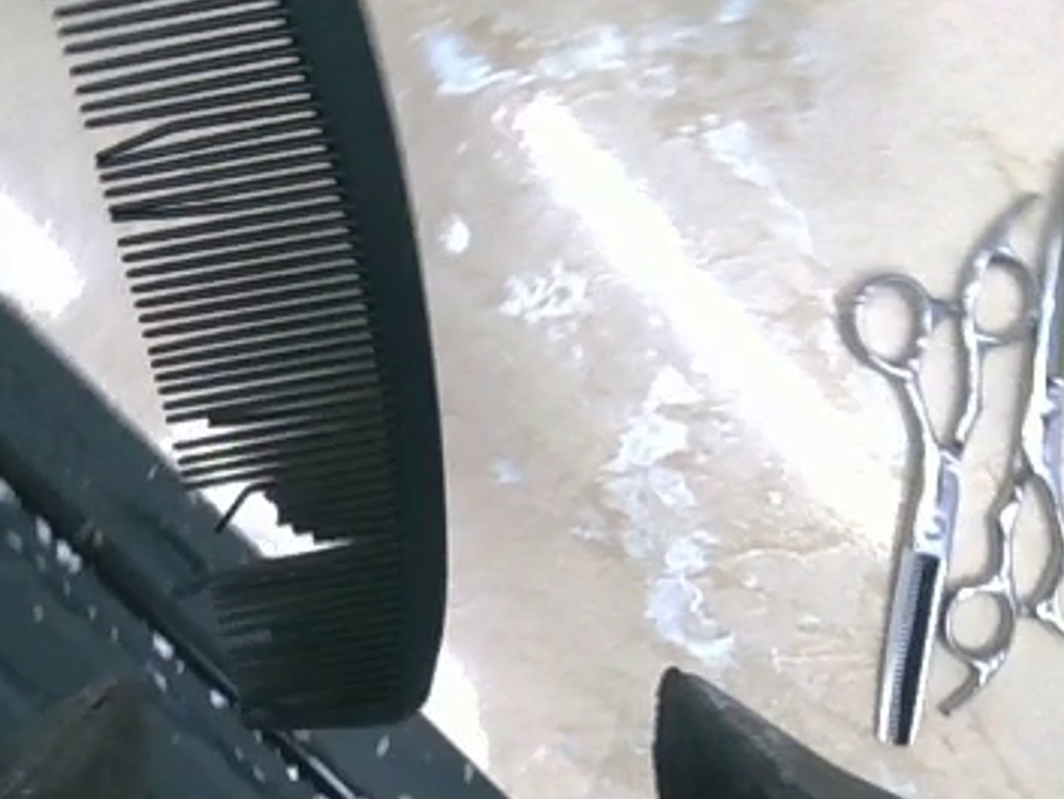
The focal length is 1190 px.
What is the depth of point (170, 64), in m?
0.131
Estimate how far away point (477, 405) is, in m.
0.355
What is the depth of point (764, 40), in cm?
33.3
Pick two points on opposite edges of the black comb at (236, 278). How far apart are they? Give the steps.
Real size ≈ 3.6 cm
Endpoints: (138, 305), (415, 232)
Size in the image = √((415 - 138)² + (305 - 232)²) = 286 px
